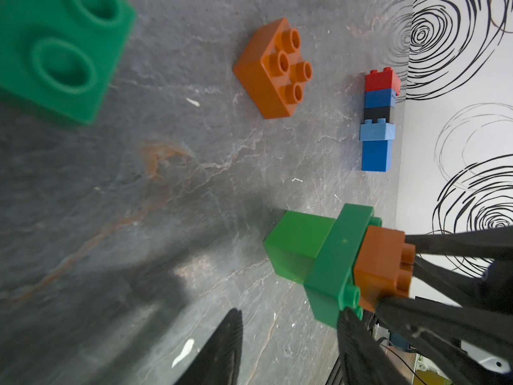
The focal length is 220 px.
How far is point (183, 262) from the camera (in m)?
0.09
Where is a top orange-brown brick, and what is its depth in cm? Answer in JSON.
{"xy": [273, 72], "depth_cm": 10.2}
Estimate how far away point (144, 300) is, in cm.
8.2
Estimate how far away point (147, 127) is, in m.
0.08
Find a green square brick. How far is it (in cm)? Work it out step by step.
Position in the image: (294, 242)
Endpoints: (277, 274), (308, 214)
Size in pixels = sqrt((308 - 277)^2 + (274 - 214)^2) = 68 px
Real size: about 4.4 cm
Depth = focal length * real size / size in pixels = 220 * 4.4 / 68 = 14.2 cm
